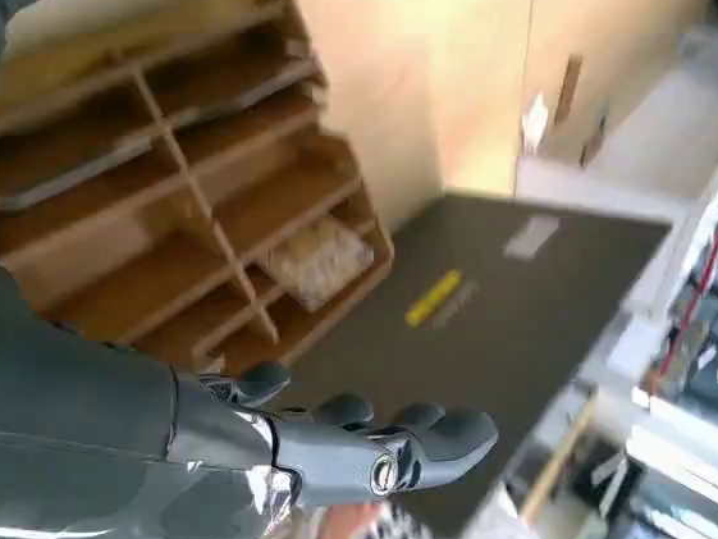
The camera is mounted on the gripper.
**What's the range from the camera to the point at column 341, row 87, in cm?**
45.3cm

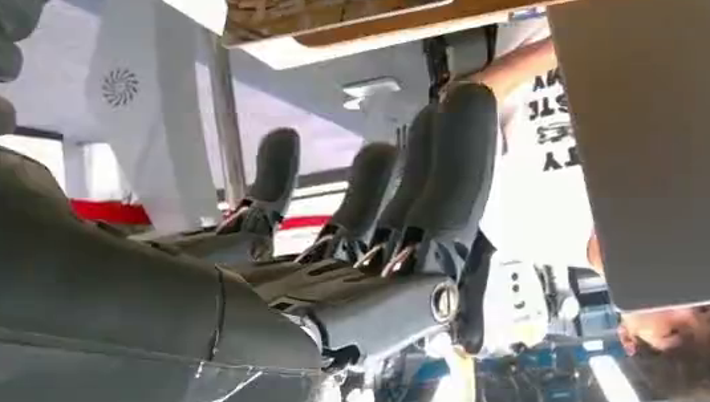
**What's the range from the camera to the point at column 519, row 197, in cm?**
103.5cm

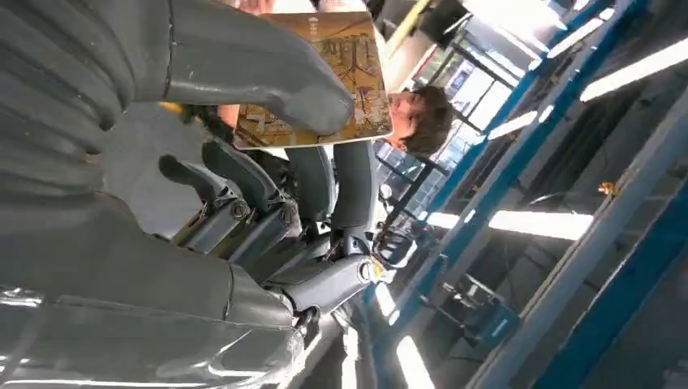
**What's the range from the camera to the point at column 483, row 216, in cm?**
400.5cm

